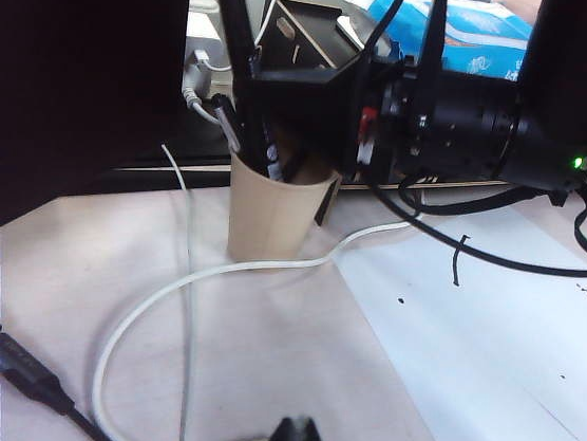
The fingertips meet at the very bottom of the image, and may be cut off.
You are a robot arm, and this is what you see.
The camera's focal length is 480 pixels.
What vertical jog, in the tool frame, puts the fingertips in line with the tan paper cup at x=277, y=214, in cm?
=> Go 6.0 cm down.
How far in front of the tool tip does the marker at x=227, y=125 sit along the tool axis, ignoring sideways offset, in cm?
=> Estimated 22.0 cm.
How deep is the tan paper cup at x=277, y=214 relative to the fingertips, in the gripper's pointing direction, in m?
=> 0.225 m along the approach axis.
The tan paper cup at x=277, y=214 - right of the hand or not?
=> no
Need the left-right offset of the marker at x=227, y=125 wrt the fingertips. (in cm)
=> 6.4 cm left or so.
